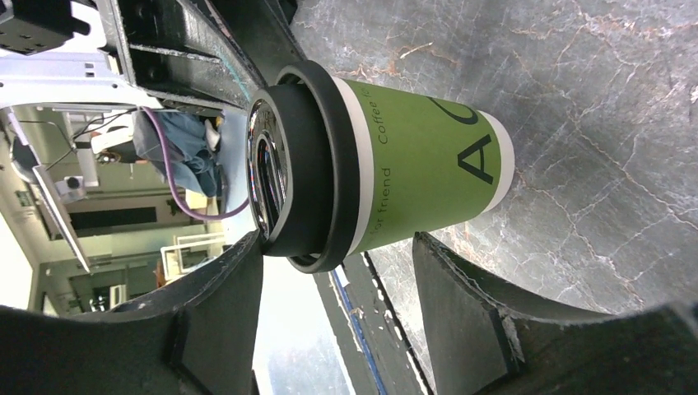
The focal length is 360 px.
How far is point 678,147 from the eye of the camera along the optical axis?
0.411 feet

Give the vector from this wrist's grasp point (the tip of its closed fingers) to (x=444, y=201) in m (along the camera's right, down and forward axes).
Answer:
(0.043, -0.016, 0.004)

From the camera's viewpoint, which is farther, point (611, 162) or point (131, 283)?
point (131, 283)

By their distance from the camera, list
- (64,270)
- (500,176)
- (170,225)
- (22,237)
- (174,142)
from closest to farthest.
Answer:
(500,176) < (174,142) < (22,237) < (64,270) < (170,225)

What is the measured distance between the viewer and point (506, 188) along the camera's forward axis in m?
0.18

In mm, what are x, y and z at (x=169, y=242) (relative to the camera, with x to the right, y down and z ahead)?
(-2680, 656, 5332)

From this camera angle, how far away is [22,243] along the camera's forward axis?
3728 mm

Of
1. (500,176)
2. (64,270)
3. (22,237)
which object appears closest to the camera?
(500,176)

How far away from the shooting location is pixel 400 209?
0.14 m

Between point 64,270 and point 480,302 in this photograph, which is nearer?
point 480,302

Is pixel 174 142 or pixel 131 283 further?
pixel 131 283

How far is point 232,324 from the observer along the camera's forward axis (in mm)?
93

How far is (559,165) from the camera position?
0.535 ft

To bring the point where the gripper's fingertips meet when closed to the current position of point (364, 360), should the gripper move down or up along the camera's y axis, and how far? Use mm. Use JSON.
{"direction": "down", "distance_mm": 135}

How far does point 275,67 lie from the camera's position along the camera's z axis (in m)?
0.18

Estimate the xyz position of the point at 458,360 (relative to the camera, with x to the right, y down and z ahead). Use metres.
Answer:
(0.028, 0.041, 0.090)

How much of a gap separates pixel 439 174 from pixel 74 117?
2.876 feet

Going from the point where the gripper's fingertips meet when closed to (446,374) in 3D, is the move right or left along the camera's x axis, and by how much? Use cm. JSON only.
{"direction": "right", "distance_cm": 3.0}

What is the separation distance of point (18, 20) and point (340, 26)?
233 millimetres

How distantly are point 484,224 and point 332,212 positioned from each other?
116 millimetres

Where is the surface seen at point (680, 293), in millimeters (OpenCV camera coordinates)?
(121, 34, 128)

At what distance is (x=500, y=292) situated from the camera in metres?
0.08

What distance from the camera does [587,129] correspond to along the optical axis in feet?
0.50

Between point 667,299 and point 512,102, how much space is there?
4.19 inches

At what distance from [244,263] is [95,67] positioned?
16.61 inches

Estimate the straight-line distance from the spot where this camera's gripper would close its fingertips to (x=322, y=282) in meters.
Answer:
0.27

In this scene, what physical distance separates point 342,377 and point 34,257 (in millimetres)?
4901
